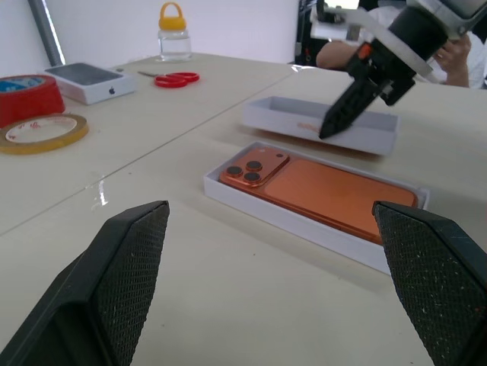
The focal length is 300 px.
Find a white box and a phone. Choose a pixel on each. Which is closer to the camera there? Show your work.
White box: at (291, 117), depth: about 34.3 cm
Phone: at (337, 197), depth: about 24.2 cm
Comparison: 24.2 < 34.3
Closer: phone
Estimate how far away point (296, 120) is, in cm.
34.2
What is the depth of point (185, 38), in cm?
72.6
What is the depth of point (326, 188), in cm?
25.2
